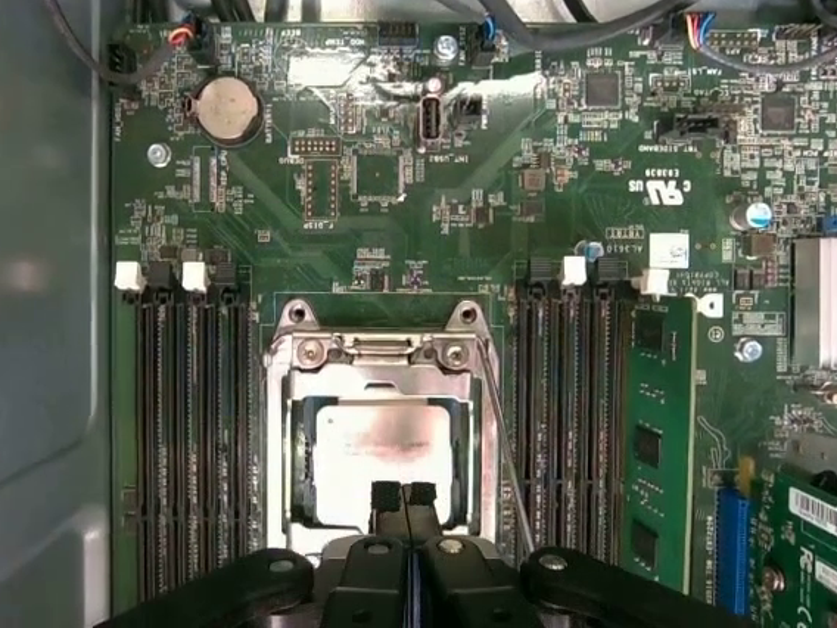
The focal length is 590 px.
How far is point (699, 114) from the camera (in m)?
0.189
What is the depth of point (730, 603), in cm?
18.6
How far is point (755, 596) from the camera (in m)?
0.177
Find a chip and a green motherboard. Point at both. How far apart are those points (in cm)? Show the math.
Chip: at (780, 105), depth ≈ 19.0 cm
Green motherboard: at (616, 196), depth ≈ 19.1 cm
Gap across the image ≈ 6.1 cm
Depth gap = 19.1 - 19.0 = 0.1 cm
Distance = √(gap across the image² + depth gap²) = √(6.1² + 0.1²) = 6.1 cm
